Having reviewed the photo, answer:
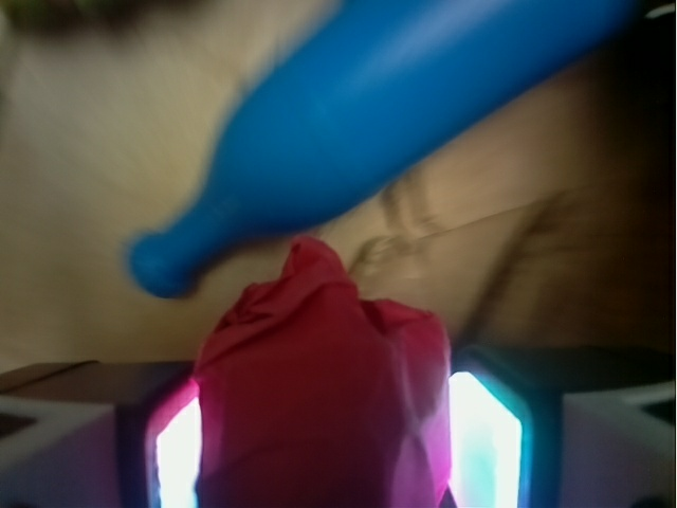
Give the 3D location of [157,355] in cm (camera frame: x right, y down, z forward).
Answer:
(-4.8, 2.8, 9.9)

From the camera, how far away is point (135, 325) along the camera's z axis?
0.097m

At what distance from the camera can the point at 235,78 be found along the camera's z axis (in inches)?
3.50

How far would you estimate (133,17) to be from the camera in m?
0.081

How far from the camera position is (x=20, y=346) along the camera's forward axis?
9.3 centimetres

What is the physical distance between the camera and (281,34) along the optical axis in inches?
3.42

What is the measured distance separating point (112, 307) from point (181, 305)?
0.019 metres

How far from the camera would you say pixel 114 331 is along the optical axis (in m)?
0.096

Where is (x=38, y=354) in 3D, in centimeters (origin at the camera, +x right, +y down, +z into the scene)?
(-8.2, 2.7, 9.4)

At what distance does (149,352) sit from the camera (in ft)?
0.325

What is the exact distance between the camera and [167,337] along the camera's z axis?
3.90 inches

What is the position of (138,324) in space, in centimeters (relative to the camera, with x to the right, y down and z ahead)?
(-5.2, 1.8, 9.7)

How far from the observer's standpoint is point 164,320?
0.098m
